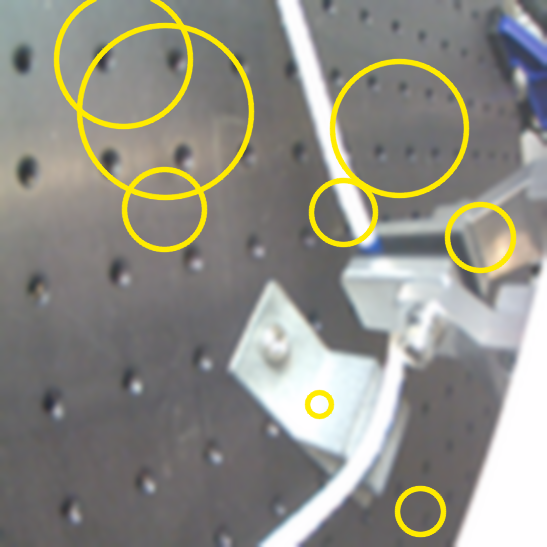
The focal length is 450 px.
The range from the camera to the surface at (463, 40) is 254 mm.
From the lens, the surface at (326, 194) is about 178 mm away.
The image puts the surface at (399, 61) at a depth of 210 mm.
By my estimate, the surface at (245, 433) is 154 mm from the camera.
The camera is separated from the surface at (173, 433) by 137 mm.
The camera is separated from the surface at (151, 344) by 133 mm.
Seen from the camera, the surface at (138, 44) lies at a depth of 131 mm.
